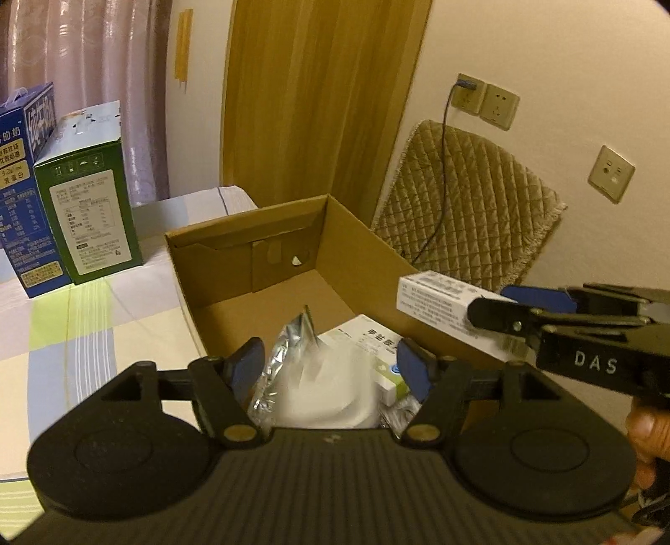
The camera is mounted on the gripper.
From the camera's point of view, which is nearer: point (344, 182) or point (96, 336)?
point (96, 336)

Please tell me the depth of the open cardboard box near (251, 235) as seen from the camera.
approximately 35.5 centimeters

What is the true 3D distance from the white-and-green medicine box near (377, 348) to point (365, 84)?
approximately 62.2 centimeters

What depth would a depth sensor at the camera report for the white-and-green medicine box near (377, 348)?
approximately 32.6 centimeters

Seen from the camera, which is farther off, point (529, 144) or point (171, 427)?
point (529, 144)

